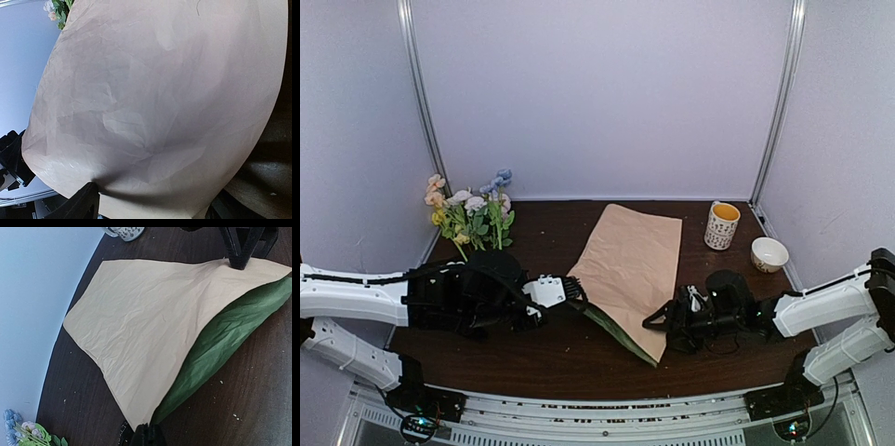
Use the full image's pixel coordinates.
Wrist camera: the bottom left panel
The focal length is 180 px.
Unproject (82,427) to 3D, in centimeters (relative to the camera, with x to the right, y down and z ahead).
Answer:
(-14.8, 20.9, 35.8)

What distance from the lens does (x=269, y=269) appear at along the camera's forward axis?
0.558 ft

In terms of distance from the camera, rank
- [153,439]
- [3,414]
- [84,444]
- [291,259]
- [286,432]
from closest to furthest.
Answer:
1. [153,439]
2. [286,432]
3. [291,259]
4. [84,444]
5. [3,414]

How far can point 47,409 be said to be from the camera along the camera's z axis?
476 millimetres

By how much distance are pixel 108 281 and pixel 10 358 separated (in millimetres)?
412

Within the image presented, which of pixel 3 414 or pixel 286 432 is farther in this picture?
pixel 3 414

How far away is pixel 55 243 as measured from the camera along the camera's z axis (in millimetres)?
550

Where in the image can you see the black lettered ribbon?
(119,442)

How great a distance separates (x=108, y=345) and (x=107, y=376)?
0.070 m

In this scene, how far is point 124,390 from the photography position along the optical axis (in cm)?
30.3

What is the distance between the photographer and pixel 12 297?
0.464 meters

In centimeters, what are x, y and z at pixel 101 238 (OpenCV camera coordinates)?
(-20.0, -44.1, 70.1)

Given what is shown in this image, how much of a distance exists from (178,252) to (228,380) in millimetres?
291

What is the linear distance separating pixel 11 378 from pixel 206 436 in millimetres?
599

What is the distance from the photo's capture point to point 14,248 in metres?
0.439

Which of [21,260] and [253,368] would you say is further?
[21,260]

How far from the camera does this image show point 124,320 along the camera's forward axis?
376mm

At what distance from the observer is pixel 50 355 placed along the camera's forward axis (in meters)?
0.586
